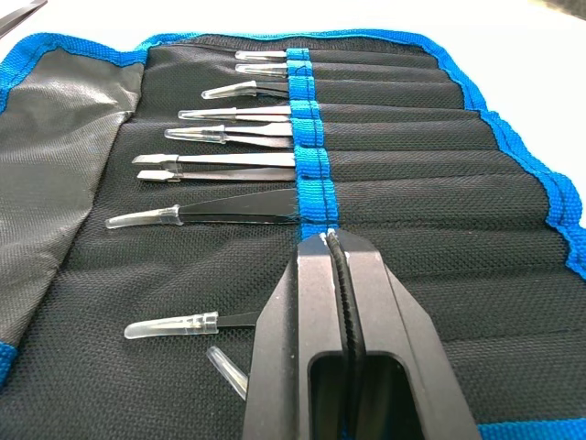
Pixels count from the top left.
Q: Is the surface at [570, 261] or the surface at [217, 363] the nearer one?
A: The surface at [217, 363] is closer.
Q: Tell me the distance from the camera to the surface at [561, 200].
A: It's about 12.4cm away.
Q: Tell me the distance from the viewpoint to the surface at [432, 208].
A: 12.7cm or so.
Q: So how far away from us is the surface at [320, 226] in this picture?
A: Depth: 12.1cm.
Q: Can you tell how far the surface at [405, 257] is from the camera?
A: Approximately 11.4cm.
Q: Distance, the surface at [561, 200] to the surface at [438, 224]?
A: Roughly 4.5cm in a straight line.
